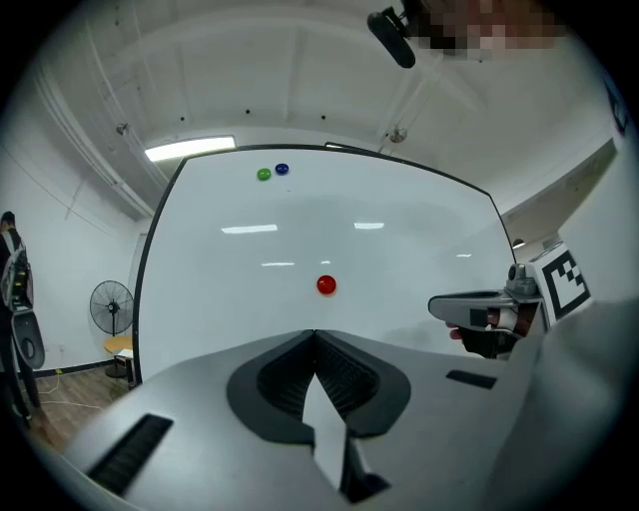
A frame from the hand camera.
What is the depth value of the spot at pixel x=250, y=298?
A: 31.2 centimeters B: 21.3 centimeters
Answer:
B: 21.3 centimeters
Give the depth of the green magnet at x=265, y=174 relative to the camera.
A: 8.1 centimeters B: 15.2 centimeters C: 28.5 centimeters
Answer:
C: 28.5 centimeters
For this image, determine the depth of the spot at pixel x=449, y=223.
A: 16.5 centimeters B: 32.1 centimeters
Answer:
B: 32.1 centimeters
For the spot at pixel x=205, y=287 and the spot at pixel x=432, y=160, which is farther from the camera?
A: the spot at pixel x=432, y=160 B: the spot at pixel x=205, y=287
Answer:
A: the spot at pixel x=432, y=160
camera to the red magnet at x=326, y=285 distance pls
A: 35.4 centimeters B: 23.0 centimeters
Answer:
B: 23.0 centimeters
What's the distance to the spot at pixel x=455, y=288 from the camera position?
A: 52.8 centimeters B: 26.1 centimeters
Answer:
B: 26.1 centimeters
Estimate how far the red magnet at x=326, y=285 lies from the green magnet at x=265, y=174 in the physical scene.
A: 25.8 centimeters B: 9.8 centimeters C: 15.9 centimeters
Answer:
A: 25.8 centimeters
